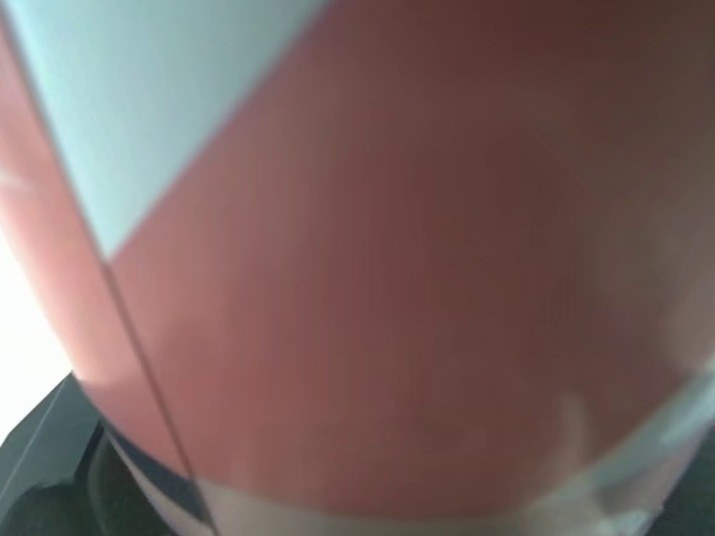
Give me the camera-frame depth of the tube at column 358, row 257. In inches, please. 1.8 in
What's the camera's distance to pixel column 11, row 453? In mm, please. 59 mm
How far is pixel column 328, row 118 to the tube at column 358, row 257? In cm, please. 1.1 cm
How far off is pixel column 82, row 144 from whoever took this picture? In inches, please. 1.8 in
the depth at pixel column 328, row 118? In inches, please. 1.6 in
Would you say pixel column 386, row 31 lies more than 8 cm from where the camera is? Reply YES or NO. NO
